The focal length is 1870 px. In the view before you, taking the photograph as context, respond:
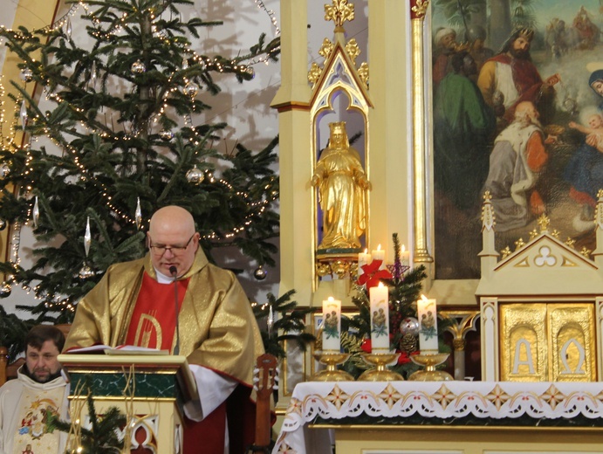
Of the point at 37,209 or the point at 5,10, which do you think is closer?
the point at 37,209

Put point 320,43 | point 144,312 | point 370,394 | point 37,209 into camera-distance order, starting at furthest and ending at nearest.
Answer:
point 320,43 → point 37,209 → point 144,312 → point 370,394

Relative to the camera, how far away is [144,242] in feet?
45.7

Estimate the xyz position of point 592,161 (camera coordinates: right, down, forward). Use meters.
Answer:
(1.98, -0.44, 12.77)

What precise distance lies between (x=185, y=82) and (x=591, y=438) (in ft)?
22.4

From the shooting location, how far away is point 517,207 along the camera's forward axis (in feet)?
42.2

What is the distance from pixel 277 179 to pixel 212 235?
27.4 inches

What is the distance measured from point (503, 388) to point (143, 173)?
6.37 metres

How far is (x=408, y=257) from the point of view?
40.9 ft

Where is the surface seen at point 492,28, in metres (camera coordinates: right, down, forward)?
(1.36, -1.41, 13.34)

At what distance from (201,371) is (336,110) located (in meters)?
5.79

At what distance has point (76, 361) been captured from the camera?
7.83 metres

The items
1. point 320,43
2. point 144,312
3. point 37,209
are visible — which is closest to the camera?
point 144,312

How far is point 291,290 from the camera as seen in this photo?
12.7 metres

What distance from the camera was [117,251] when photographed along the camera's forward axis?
41.4 ft

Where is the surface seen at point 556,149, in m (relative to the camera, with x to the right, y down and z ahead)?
(1.75, -0.53, 12.88)

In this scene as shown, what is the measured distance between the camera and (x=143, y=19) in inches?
551

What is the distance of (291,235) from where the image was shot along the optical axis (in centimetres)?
1312

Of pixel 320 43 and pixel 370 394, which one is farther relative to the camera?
pixel 320 43

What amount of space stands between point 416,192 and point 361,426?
5272 millimetres

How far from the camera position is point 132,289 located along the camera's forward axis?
994 cm

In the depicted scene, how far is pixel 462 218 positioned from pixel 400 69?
1137mm

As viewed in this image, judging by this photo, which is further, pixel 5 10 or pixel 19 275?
pixel 5 10
